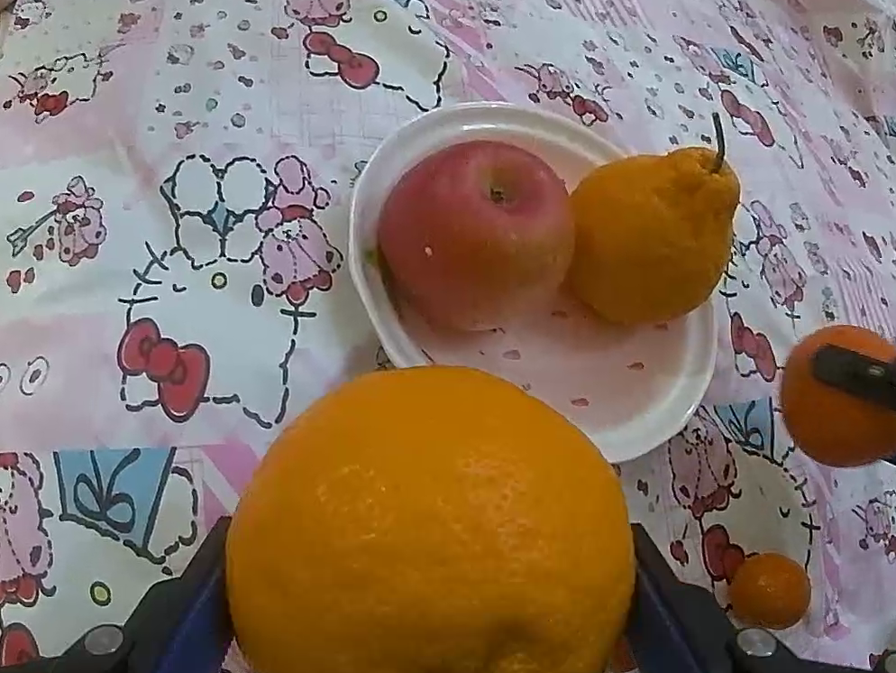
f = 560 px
Q1. From where this photo was taken, how far away is the white plate?
Options: 26.8 centimeters | 8.6 centimeters | 47.4 centimeters | 15.2 centimeters
A1. 26.8 centimeters

Q2. Determine whether the red apple at (478,229) is wider than 4 centimeters.
Options: Yes | No
A2. Yes

Q3. Report the depth value at the red apple at (478,229).
Options: 10.9 centimeters | 20.0 centimeters | 5.9 centimeters
A3. 20.0 centimeters

Q4. What's the camera's distance to the medium orange at (433,563)?
Options: 7.8 centimeters | 3.6 centimeters
A4. 7.8 centimeters

